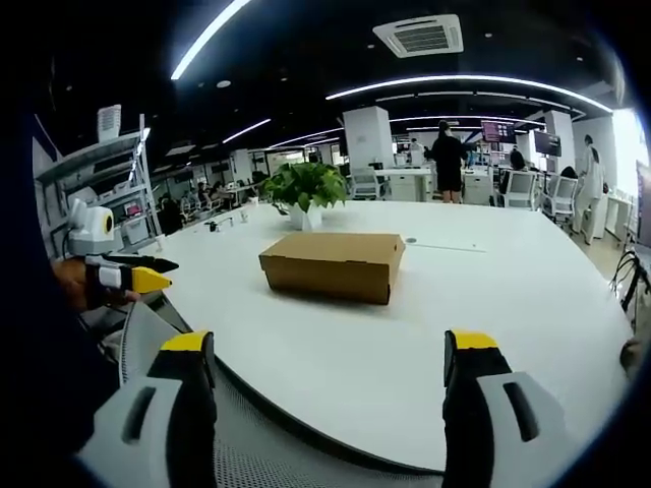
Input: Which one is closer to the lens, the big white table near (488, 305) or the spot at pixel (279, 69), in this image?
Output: big white table near (488, 305)
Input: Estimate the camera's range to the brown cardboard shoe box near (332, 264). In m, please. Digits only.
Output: 0.41
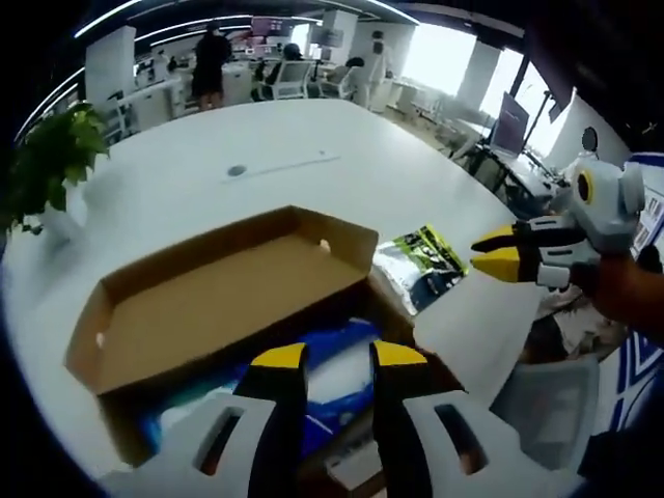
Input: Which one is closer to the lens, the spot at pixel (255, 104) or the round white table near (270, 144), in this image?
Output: round white table near (270, 144)
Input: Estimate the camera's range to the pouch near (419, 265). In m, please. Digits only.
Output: 0.33
